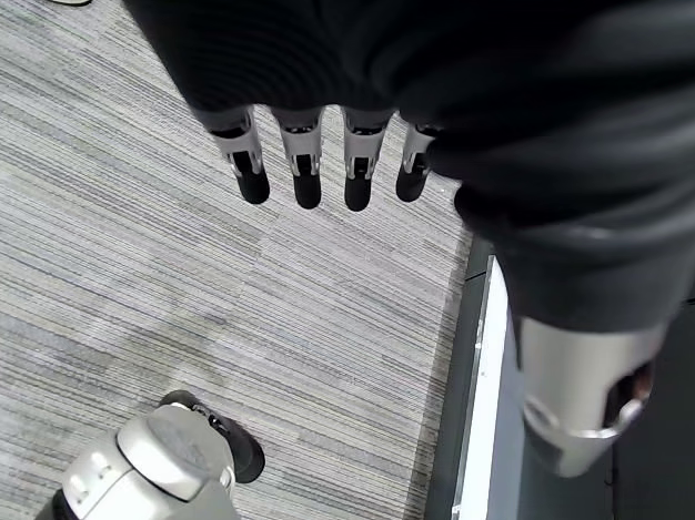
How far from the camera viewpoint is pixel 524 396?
2.91 inches

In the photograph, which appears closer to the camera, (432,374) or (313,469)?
(313,469)

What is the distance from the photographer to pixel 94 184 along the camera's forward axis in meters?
0.603

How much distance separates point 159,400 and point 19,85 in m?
0.585

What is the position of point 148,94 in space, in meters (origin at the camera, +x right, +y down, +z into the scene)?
(-0.380, -0.315, 0.697)

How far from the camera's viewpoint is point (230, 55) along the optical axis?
6.9 centimetres

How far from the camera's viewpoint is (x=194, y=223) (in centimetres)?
64.1

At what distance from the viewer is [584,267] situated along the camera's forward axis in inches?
1.97

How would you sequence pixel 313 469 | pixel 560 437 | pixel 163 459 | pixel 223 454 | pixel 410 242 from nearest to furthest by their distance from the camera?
pixel 560 437 → pixel 163 459 → pixel 223 454 → pixel 313 469 → pixel 410 242

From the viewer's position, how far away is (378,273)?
75.1 cm

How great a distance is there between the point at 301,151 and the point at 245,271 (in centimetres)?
51.0

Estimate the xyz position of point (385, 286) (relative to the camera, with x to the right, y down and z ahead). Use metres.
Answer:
(0.083, 0.058, 0.746)

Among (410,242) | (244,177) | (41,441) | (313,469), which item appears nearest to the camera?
(244,177)

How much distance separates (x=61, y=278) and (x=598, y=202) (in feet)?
2.219

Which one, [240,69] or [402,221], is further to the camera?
[402,221]

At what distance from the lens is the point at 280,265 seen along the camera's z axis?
67.3cm

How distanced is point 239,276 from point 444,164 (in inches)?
24.15

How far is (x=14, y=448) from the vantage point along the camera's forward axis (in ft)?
1.465

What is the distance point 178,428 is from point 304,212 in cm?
53.6

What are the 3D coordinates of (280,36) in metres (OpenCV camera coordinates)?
(-0.012, -0.039, 0.064)

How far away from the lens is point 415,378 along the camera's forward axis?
2.279ft

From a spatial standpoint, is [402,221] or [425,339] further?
[402,221]

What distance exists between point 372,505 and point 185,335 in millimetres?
430
